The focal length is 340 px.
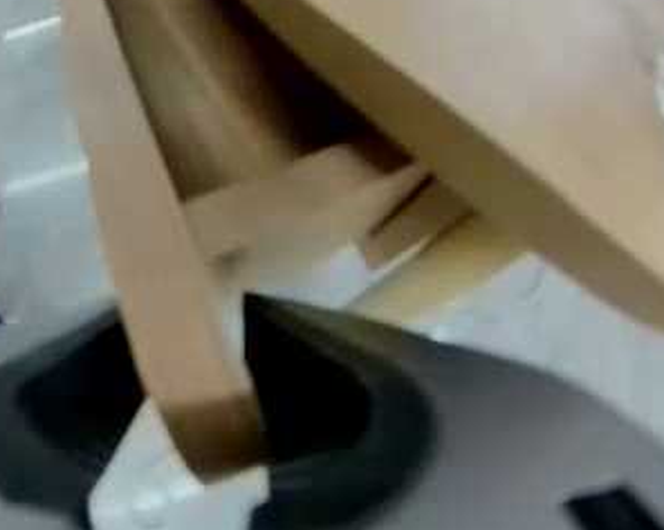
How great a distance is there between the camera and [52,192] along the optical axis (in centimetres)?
43.0

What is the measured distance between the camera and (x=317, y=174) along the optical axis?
0.401ft

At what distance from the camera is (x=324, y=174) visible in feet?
0.40

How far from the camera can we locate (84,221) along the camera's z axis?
446mm

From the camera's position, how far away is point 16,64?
1.402 feet

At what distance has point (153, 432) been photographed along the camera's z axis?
39.8cm

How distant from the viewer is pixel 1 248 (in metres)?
0.38

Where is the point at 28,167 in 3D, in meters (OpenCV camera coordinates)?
(-0.521, -0.134, 0.416)

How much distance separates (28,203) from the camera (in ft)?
1.34

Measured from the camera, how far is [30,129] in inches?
16.73
